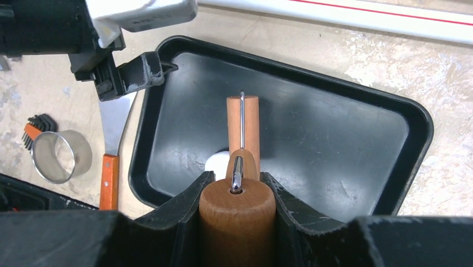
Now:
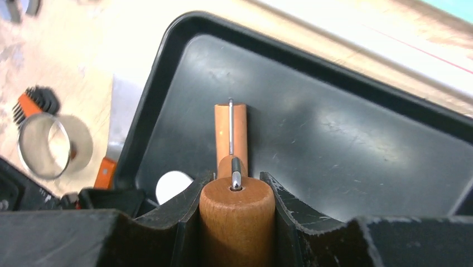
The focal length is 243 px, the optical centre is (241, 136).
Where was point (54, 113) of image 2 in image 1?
[55, 131]
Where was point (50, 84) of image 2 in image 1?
[45, 111]
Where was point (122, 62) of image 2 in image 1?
hidden
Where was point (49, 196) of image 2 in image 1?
[69, 200]
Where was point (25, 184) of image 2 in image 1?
[48, 196]
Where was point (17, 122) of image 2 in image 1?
[28, 148]
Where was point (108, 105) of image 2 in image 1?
[94, 113]
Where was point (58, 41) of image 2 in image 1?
[43, 75]
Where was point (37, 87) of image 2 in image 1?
[36, 116]
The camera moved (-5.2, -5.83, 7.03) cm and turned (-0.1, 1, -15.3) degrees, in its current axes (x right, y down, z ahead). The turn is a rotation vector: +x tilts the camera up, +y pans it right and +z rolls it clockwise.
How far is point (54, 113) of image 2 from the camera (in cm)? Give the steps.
Match in image 1: (55, 131)
Lens distortion: small
Corrected for the turn = (55, 131) rotated by (0.1, -1, 15.3) degrees = (56, 80)
Disparity in y = 80 − 113 = -33 px
Pixels from centre = 80 − 136 = -56 px
Depth = (focal length × move down − pixels from centre × move ahead) ÷ disparity = (243 × (-5.83) − (-56) × 7.03) ÷ (-33) = (-1416.69 − (-393.68)) ÷ (-33) = -1023.01 ÷ (-33) = 31.0 cm
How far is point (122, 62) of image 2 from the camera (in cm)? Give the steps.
Match in image 1: hidden, so can't triangulate
Depth by eye ≈ 29.1 cm
